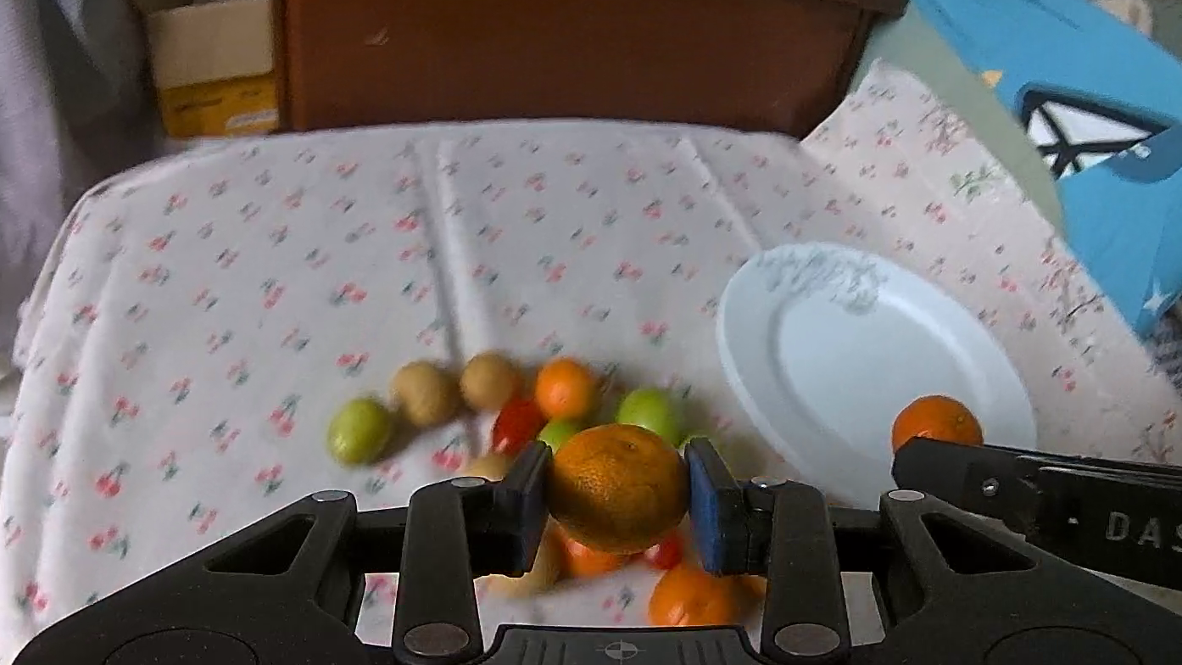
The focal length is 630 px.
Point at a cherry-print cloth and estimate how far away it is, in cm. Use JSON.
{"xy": [220, 295], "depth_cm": 28.4}
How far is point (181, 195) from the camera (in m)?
0.327
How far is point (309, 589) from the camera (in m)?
0.065
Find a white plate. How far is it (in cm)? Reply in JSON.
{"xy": [832, 338], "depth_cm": 35.9}
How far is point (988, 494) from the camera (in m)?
0.137
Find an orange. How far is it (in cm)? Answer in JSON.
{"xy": [615, 479], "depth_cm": 13.1}
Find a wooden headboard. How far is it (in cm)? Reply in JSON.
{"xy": [412, 4], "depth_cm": 36.6}
